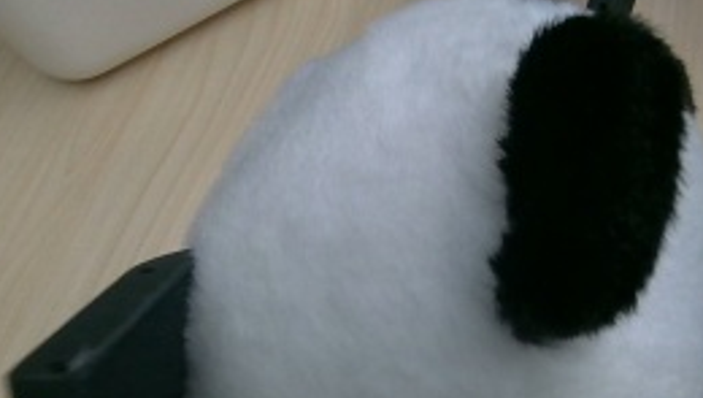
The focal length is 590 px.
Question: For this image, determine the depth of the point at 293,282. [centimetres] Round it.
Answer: about 8 cm

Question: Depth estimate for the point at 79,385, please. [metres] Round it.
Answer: about 0.06 m

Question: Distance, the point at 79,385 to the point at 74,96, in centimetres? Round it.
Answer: about 35 cm

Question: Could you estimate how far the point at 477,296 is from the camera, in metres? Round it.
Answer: about 0.07 m

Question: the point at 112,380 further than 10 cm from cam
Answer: no

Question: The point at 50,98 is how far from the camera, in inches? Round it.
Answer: about 15 in

